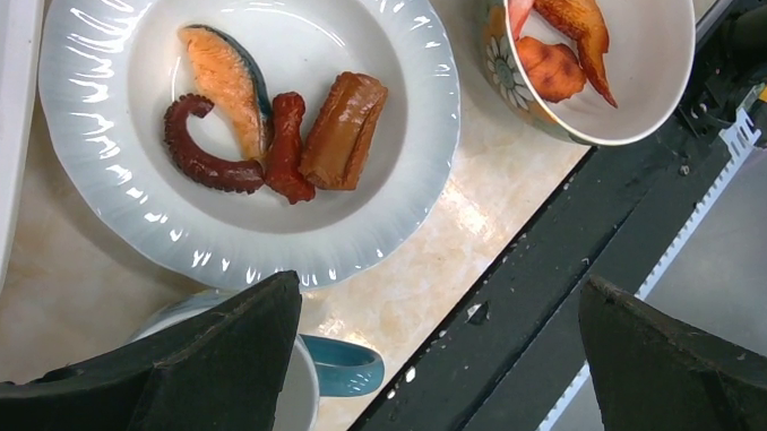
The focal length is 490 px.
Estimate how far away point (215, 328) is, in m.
0.097
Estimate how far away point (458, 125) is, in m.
0.297
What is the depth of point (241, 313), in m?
0.108
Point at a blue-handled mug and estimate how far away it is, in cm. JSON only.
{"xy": [335, 369], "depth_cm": 23.1}
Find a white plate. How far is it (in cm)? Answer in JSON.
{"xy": [328, 15], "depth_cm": 28.7}
